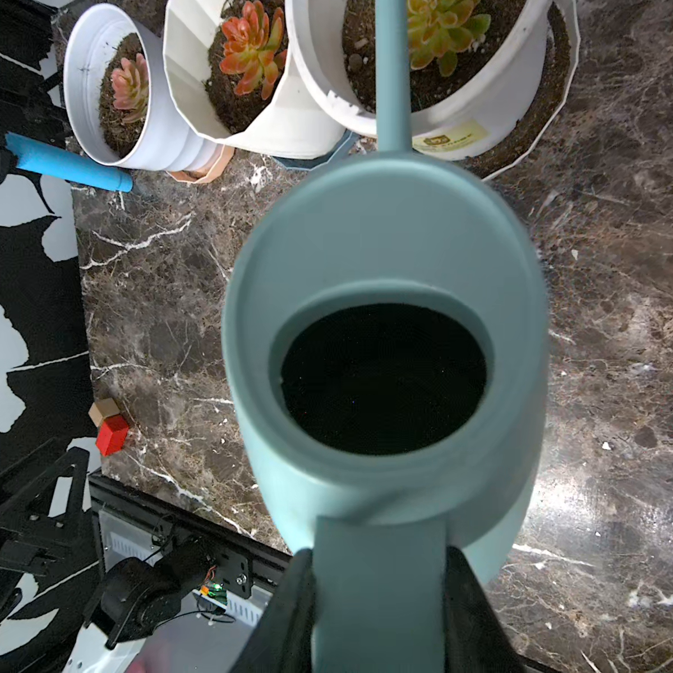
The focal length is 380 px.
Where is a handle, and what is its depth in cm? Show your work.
Position in the image: (379, 566)
Edge pixels: (316, 595), (443, 595)
Size in pixels = 443 - 316 = 127 px
Actual size ≈ 2.4 cm
Depth = focal length × actual size / size in pixels = 380 × 2.4 / 127 = 7.2 cm
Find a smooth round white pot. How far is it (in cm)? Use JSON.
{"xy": [170, 148], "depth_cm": 38.7}
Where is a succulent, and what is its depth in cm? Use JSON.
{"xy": [443, 26], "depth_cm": 23.3}
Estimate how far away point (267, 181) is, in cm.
44.3
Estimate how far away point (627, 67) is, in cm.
28.6
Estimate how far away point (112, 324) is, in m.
0.618
